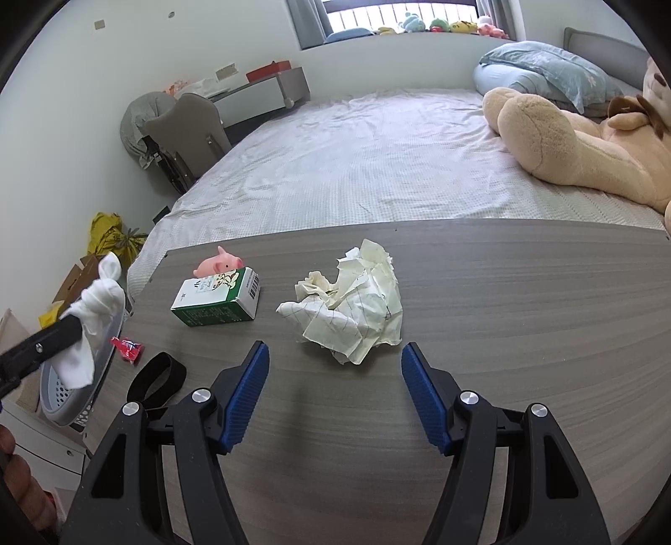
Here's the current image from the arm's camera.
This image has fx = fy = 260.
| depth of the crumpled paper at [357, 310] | 14 cm |
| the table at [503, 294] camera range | 16 cm |
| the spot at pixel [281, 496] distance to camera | 11 cm |
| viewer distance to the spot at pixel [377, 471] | 11 cm |
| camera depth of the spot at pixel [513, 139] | 37 cm |
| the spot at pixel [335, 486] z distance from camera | 11 cm |
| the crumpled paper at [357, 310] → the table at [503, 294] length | 12 cm |
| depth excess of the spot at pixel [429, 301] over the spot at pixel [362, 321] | 4 cm |
